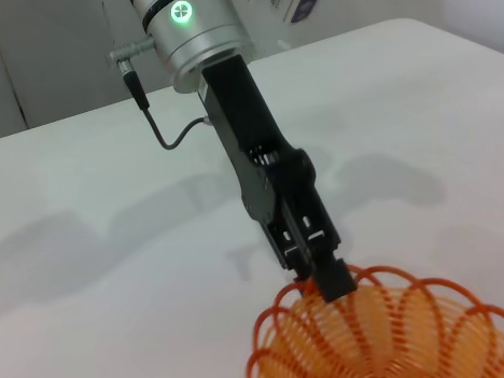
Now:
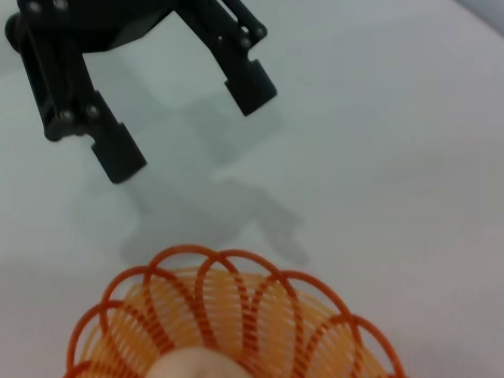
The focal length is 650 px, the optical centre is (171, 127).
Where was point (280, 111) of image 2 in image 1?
[409, 182]
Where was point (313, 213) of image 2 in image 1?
[451, 256]
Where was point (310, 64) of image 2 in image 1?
[432, 142]
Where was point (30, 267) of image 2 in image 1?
[211, 317]
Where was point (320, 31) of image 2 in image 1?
[437, 116]
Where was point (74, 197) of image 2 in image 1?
[239, 264]
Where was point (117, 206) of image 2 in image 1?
[276, 267]
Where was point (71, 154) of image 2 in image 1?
[232, 234]
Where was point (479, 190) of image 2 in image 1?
out of view
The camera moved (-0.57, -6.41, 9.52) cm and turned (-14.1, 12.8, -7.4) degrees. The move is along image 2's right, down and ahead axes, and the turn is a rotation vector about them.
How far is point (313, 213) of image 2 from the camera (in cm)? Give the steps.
In image 1: (451, 256)
Lens distortion: small
Without the rotation = (451, 256) rotated by (14.1, -12.8, 7.4) degrees = (280, 114)
Parallax in y = 114 - 213 = -99 px
Pixels from centre = 114 - 127 = -13 px
Depth = (focal length × move down - pixels from centre × move ahead) / parallax = (650 × (-6.41) - (-13) × 9.52) / (-99) = (-4166.5 - (-123.76)) / (-99) = -4042.74 / (-99) = 40.8 cm
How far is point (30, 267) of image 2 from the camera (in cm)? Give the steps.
In image 1: (211, 317)
Lens distortion: small
Without the rotation = (211, 317) rotated by (14.1, -12.8, 7.4) degrees = (52, 147)
Parallax in y = 147 - 267 = -120 px
Pixels from centre = 147 - 127 = 20 px
Depth = (focal length × move down - pixels from centre × move ahead) / parallax = (650 × (-6.41) - 20 × 9.52) / (-120) = (-4166.5 - 190.4) / (-120) = -4356.9 / (-120) = 36.3 cm
